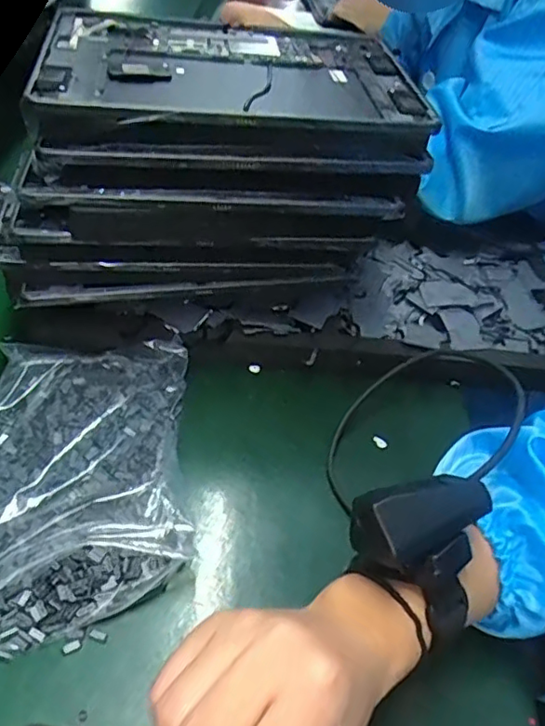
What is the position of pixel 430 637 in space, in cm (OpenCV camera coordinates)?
(7.6, 13.2, 28.0)

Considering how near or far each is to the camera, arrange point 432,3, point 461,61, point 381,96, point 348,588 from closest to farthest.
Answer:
point 348,588
point 381,96
point 461,61
point 432,3

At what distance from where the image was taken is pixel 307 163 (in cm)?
37.0

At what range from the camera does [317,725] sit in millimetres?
196

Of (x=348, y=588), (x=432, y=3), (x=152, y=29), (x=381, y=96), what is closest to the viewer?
(x=348, y=588)

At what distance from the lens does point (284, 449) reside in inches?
17.45

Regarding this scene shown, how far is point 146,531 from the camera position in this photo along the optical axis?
36.9 centimetres

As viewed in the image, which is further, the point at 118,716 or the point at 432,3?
the point at 432,3

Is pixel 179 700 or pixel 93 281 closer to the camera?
pixel 179 700

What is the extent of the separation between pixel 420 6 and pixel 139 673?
74.5 centimetres

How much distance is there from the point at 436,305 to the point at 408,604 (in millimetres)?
315

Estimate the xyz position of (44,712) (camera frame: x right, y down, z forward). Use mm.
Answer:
(-122, 186, 310)

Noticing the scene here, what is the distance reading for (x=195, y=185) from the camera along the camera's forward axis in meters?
0.37

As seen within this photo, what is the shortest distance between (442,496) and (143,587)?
7.42 inches

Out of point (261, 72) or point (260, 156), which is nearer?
point (260, 156)

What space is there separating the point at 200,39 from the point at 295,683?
0.43 metres

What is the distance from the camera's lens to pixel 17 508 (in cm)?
36.0

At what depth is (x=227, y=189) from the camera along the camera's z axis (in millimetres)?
375

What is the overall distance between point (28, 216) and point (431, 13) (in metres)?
0.54

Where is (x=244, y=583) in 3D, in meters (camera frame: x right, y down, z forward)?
(-0.018, 0.139, 0.366)

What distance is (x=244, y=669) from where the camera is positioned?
0.20 metres

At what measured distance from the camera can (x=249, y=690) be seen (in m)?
0.20

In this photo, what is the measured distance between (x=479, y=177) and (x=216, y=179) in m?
0.30
